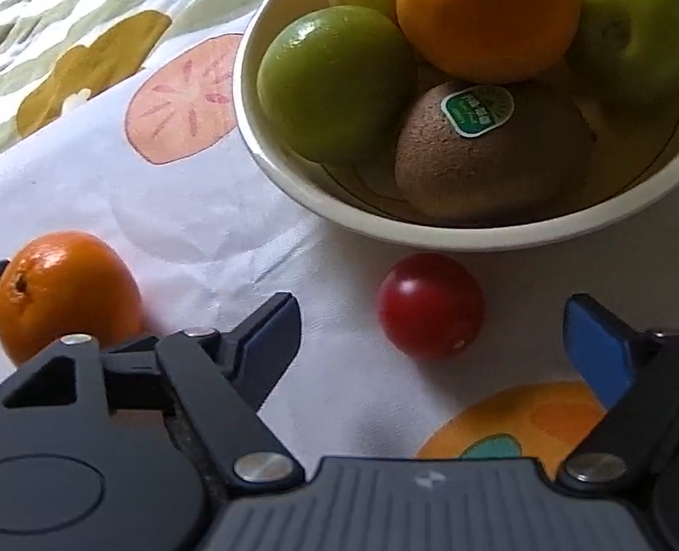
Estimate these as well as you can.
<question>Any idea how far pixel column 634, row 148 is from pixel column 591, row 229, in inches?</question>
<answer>2.2 inches or so.</answer>
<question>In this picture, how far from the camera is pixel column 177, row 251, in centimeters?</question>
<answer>I'd say 22.7 centimeters.</answer>
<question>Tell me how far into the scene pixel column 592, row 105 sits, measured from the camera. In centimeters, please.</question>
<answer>17.3 centimeters.</answer>
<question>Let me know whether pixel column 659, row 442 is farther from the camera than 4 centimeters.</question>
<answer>Yes</answer>
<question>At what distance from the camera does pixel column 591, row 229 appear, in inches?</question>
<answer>About 5.6 inches from the camera.</answer>
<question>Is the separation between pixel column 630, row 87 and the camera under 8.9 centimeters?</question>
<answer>No</answer>
